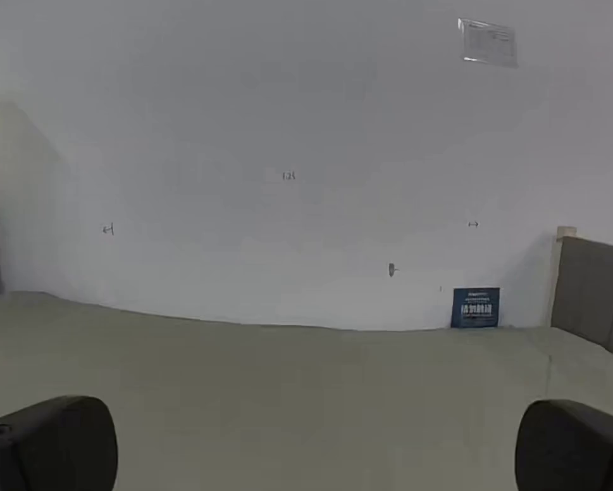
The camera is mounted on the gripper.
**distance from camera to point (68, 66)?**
Its depth is about 107.6 cm.

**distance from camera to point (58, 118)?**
Its depth is about 110.7 cm.

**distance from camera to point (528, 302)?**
Its depth is about 110.8 cm.

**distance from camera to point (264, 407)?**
Its depth is about 64.2 cm.

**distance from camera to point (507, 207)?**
Its depth is about 107.0 cm.

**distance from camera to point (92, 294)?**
Its depth is about 119.2 cm.

